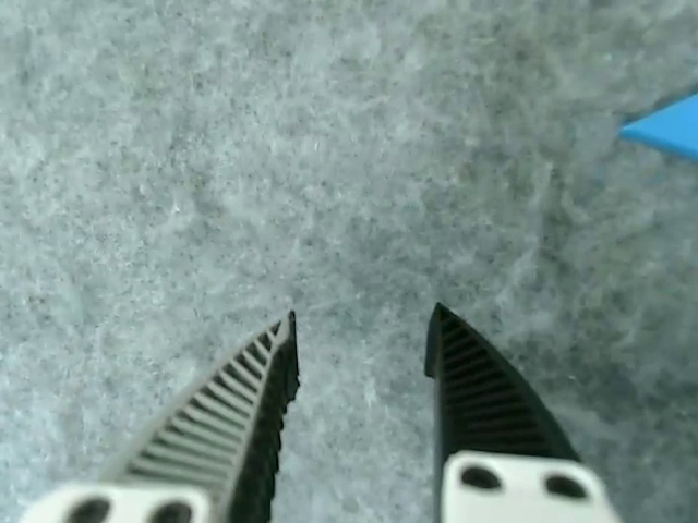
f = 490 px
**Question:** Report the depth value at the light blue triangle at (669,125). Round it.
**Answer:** 5 in

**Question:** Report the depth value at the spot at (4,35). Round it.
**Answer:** 7 in

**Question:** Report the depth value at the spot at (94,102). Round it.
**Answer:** 7 in

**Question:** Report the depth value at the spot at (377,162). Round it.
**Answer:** 6 in

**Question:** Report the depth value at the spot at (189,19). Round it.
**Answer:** 6 in

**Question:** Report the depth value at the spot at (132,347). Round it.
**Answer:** 6 in

